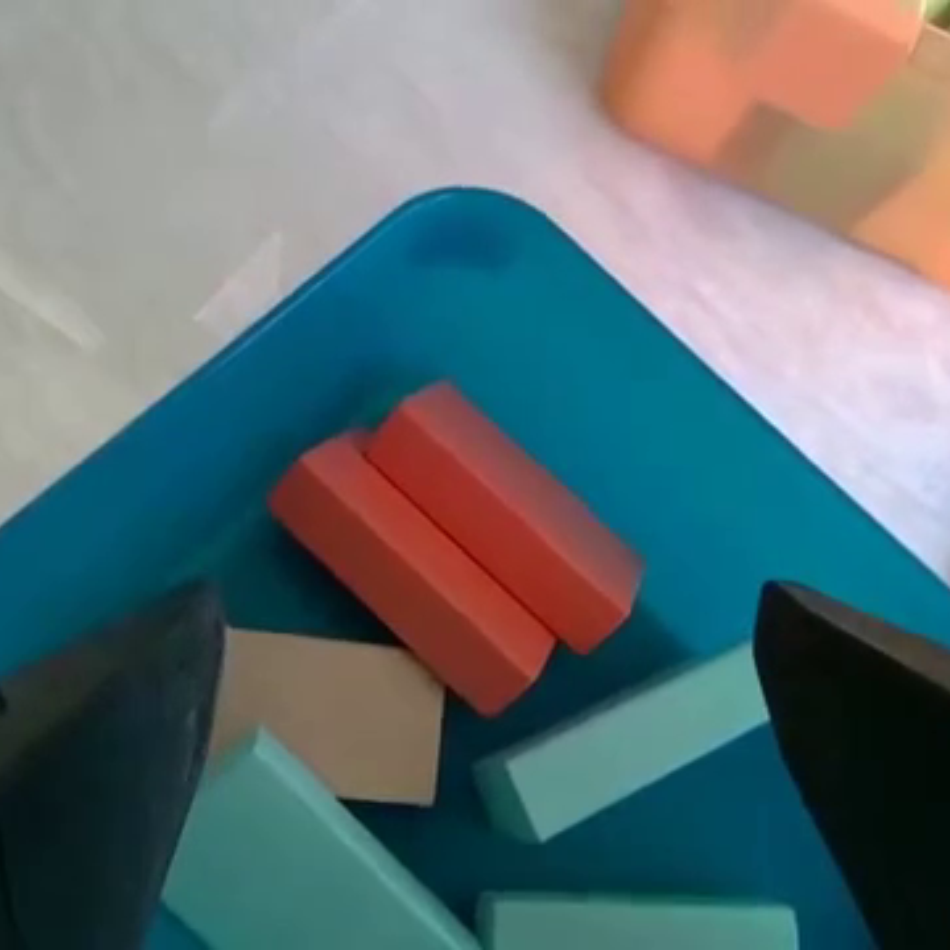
Guess how far the blue tray seen at (497, 291) is from the lens. Roughly is fine. Use a full sentence.

The blue tray seen at (497, 291) has a depth from the camera of 16 cm.

Is the blue tray seen at (497, 291) higher or lower than the gripper's aim point in the wrist camera, and by what distance? Roughly is fine. Use a full sentence.

From the hand camera's perspective, the blue tray seen at (497, 291) is offset from the gripper centerline by 3 cm up.

